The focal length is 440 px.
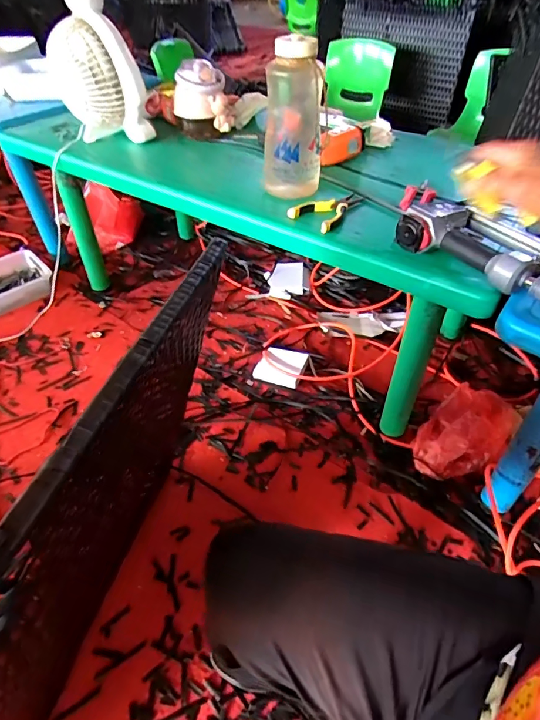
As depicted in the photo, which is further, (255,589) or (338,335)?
(338,335)

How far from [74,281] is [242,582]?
145.3 centimetres

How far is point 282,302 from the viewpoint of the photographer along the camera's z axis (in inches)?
57.44

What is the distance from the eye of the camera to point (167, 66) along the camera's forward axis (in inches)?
82.74

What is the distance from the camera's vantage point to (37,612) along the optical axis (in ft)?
2.533

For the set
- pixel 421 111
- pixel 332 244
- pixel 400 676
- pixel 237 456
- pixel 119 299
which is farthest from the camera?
pixel 421 111

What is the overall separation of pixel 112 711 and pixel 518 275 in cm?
88.1

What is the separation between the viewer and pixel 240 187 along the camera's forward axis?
1024 millimetres

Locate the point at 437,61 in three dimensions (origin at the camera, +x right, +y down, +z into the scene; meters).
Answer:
(0.850, -1.513, 2.224)

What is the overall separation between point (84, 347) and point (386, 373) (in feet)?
2.881

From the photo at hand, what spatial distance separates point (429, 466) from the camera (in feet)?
3.138

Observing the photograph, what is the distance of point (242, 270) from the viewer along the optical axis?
5.285 feet

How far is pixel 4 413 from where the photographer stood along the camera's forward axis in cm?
112.6

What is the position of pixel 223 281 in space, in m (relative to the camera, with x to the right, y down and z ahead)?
(-0.163, -0.274, 1.537)

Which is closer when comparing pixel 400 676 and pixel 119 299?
pixel 400 676

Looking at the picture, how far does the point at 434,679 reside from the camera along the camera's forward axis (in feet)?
1.105

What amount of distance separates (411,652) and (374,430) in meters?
0.722

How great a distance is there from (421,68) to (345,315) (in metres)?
1.765

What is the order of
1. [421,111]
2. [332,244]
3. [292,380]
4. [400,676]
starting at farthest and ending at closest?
[421,111], [292,380], [332,244], [400,676]

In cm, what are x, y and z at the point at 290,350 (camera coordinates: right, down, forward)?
(5.9, -2.7, 122.8)

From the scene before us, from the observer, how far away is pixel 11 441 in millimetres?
1057

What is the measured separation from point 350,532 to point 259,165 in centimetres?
83.2

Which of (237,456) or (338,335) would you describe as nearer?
(237,456)
